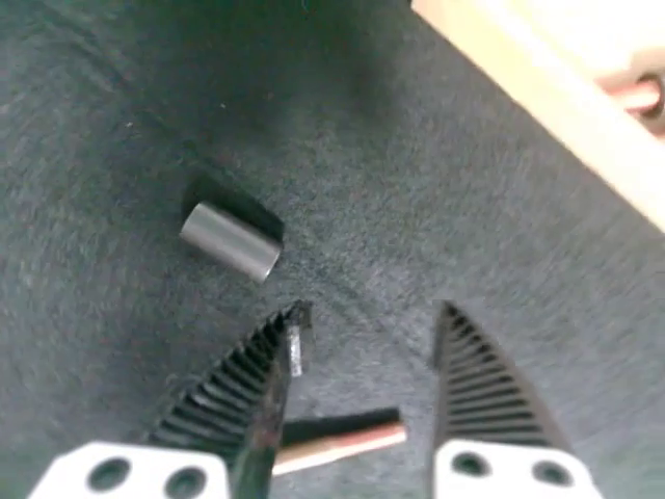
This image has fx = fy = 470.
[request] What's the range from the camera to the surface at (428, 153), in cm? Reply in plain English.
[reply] Roughly 20.5 cm from the viewpoint.
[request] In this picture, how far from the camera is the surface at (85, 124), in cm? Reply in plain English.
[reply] It's about 19.3 cm away.
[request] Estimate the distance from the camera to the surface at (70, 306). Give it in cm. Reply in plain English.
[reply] Its depth is about 20.0 cm.
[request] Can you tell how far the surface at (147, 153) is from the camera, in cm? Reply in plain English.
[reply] Roughly 19.5 cm from the viewpoint.
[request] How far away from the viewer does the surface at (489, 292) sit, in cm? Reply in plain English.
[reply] Approximately 21.2 cm.
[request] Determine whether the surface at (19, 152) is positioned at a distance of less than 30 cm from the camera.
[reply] yep
